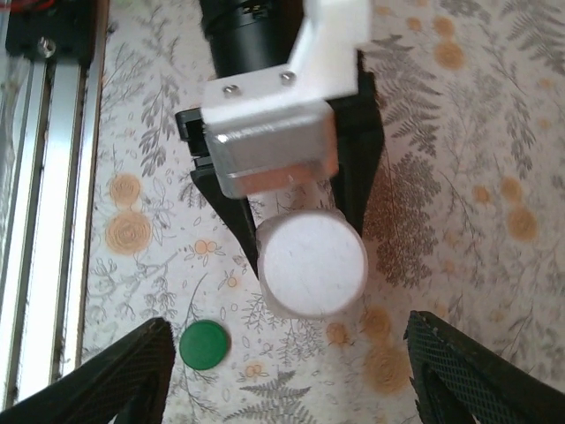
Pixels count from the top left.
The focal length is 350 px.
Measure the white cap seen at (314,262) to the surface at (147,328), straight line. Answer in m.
They're about 0.058 m apart.
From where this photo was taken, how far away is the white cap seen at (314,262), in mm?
Estimated at 119 mm.
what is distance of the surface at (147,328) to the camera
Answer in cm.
8.2 cm from the camera.
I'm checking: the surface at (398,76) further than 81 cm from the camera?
No
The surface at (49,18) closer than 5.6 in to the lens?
No
